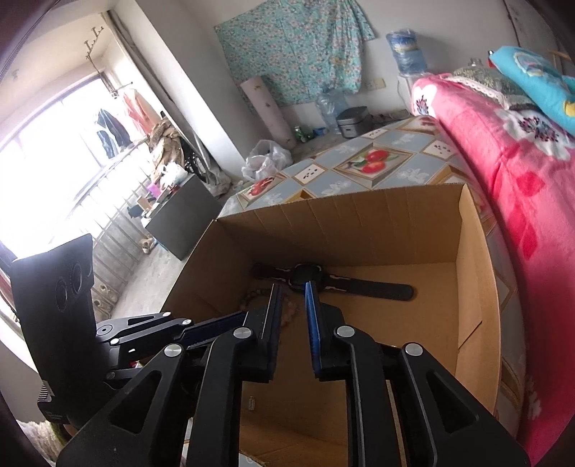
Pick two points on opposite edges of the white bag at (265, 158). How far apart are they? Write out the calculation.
Actual size ≈ 38.2 cm
Opposite edges: (242, 172), (283, 148)
Size in pixels = √((283 − 242)² + (172 − 148)²) = 48 px
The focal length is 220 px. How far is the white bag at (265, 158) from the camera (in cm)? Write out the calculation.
Distance from the camera = focal length × actual size ÷ size in pixels = 220 × 38.2 ÷ 48 = 175.1 cm
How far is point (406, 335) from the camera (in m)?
0.183
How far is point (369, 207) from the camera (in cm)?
19.5
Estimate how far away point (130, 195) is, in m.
2.029
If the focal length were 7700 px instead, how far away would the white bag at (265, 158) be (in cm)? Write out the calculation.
Distance from the camera = focal length × actual size ÷ size in pixels = 7700 × 38.2 ÷ 48 = 6127.9 cm
